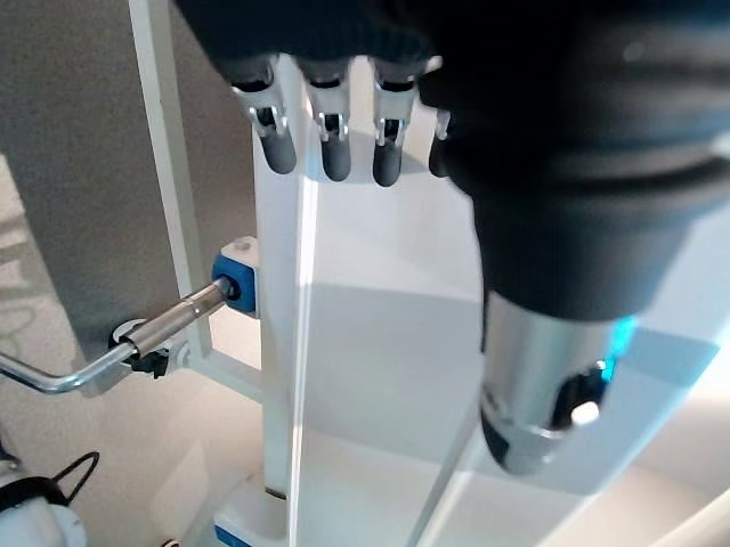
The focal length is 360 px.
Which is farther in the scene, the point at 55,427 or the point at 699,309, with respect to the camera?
the point at 55,427

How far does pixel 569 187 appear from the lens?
0.165 feet

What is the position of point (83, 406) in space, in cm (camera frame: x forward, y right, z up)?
(59.3, -47.7, -18.6)

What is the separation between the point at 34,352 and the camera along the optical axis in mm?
505

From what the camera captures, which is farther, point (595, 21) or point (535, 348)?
point (535, 348)

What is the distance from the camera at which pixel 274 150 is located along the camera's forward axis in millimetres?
151

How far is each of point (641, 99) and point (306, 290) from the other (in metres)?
0.187

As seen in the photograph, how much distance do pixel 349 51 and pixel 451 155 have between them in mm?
27

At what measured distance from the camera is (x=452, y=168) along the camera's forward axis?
0.065 metres

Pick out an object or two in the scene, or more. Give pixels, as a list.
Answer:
- blue socket (238,286)
- crank rod (172,326)

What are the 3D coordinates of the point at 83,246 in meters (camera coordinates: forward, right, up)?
(0.513, -0.413, 0.067)

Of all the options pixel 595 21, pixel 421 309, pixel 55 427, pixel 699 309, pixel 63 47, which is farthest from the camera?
pixel 55 427

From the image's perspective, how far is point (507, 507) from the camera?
0.209m

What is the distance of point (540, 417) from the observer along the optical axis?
0.080 metres

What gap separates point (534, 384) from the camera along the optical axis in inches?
2.94

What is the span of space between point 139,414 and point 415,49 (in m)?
0.834

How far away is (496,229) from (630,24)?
3.0 cm

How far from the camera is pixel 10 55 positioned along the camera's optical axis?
0.380m
